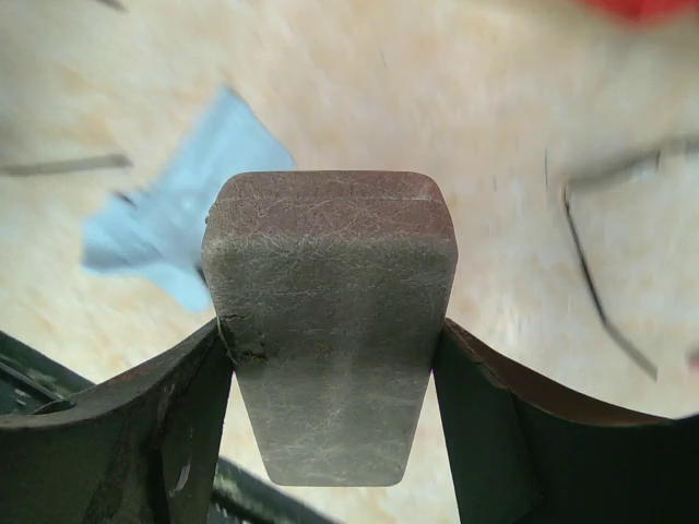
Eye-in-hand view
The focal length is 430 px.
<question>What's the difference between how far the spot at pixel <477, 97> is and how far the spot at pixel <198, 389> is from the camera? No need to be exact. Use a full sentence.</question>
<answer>The depth offset of the spot at pixel <477, 97> relative to the spot at pixel <198, 389> is 23 centimetres.</answer>
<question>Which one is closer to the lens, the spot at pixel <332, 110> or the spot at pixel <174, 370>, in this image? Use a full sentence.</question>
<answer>When the spot at pixel <332, 110> and the spot at pixel <174, 370> are compared by distance to the camera, the closer is the spot at pixel <174, 370>.</answer>
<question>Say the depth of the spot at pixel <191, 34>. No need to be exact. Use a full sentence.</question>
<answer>The z-distance from the camera to the spot at pixel <191, 34> is 36 centimetres.</answer>
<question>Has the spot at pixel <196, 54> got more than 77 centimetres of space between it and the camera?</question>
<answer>no</answer>
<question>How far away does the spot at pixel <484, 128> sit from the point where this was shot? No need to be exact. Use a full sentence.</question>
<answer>The spot at pixel <484, 128> is at a depth of 33 centimetres.</answer>
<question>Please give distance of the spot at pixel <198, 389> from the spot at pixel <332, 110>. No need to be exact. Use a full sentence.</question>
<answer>The spot at pixel <332, 110> lies at a distance from the spot at pixel <198, 389> of about 29 centimetres.</answer>
